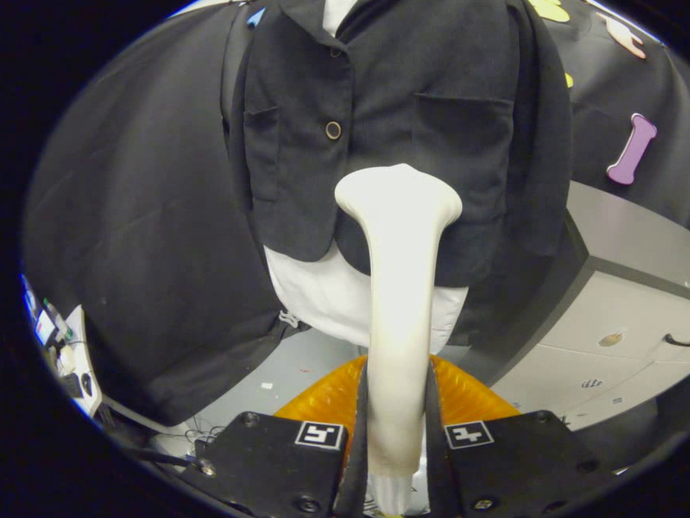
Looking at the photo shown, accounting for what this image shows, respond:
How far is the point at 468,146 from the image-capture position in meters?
0.19

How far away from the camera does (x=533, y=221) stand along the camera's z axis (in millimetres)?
218

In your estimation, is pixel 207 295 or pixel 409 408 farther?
pixel 207 295

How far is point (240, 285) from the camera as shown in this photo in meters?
1.18

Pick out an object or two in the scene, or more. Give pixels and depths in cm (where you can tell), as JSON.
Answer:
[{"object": "short black jacket", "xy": [394, 103], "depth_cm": 20.1}, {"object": "grey cabinet", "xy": [638, 316]}, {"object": "cream-white garment steamer", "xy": [398, 285], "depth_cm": 13.0}, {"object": "white mannequin torso", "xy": [332, 299], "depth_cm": 37.3}]

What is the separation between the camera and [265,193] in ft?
1.11

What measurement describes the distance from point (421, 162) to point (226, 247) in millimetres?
1007

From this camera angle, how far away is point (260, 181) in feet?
1.10

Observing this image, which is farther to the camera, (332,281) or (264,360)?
(264,360)

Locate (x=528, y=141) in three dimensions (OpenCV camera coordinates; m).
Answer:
(0.183, -0.145, 0.184)

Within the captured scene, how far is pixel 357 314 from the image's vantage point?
36.4 centimetres

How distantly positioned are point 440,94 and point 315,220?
0.706ft

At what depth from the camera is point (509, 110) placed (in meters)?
0.16

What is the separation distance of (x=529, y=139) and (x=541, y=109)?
4.6cm

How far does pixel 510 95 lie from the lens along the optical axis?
15.1 cm

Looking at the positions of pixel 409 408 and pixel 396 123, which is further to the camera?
pixel 396 123

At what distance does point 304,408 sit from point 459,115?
0.27 m

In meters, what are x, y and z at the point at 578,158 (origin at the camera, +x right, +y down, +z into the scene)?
(0.609, -0.324, 0.408)
